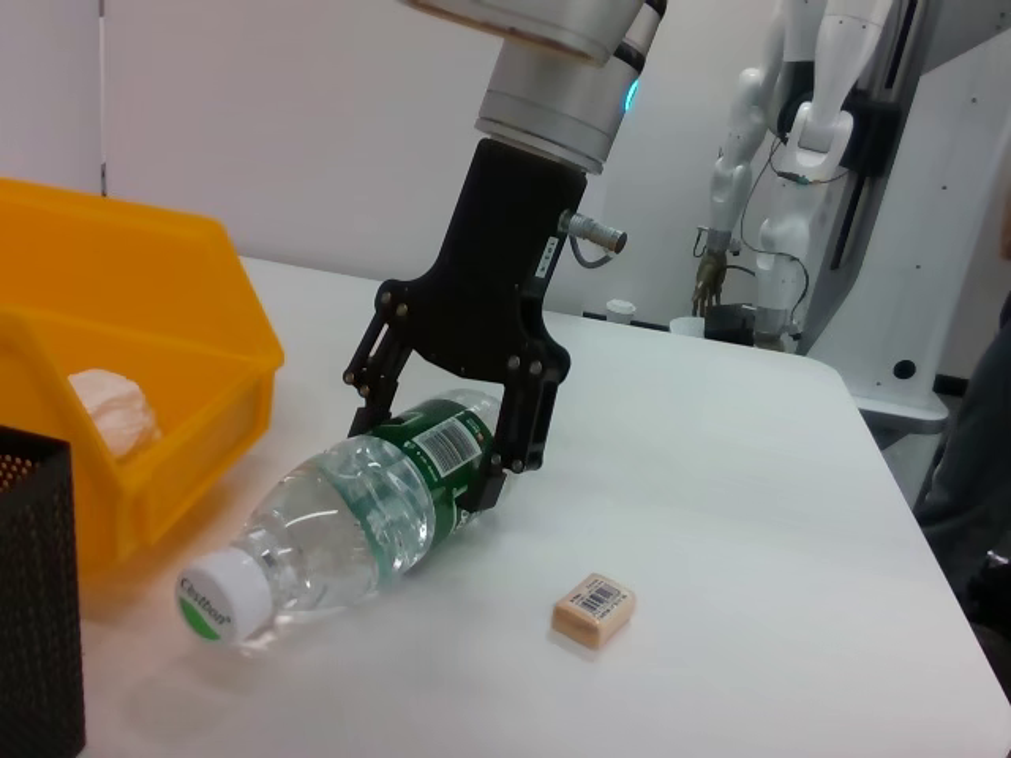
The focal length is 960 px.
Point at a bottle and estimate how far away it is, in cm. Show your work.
Position in the image: (364, 523)
Opposite edges: (308, 458), (387, 584)
Size in pixels = √((387 − 308)² + (584 − 458)²) = 149 px
Real size ≈ 5.9 cm
Distance from the camera = focal length × real size / size in pixels = 960 × 5.9 / 149 = 38.0 cm
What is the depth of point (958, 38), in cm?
178.1
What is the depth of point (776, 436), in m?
0.598
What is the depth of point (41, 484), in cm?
25.1
